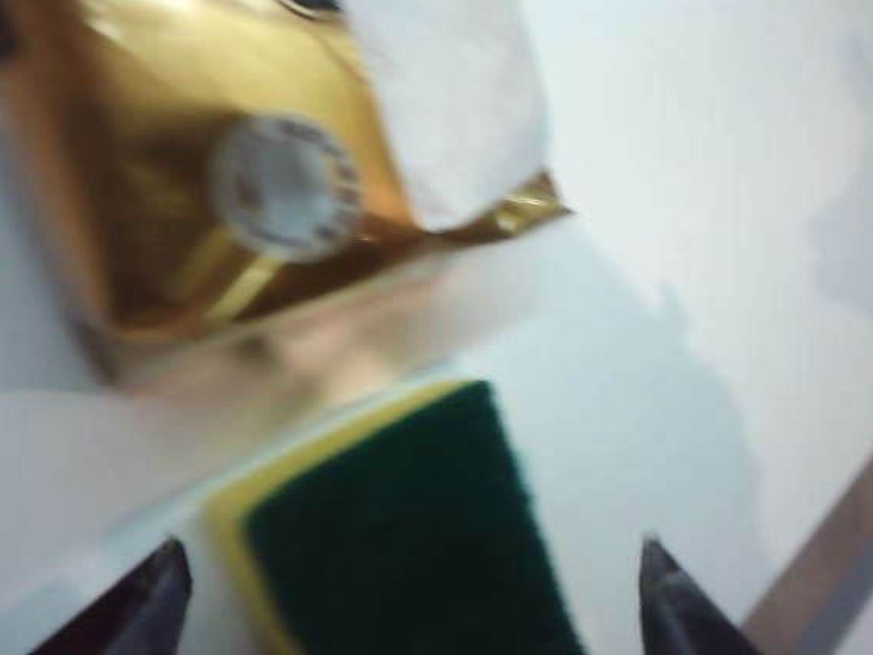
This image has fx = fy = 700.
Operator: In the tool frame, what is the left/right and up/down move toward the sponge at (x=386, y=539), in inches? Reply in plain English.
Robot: Shift 0.4 in to the left and 1.6 in down.
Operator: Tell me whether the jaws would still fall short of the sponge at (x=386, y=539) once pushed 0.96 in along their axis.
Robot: Yes.
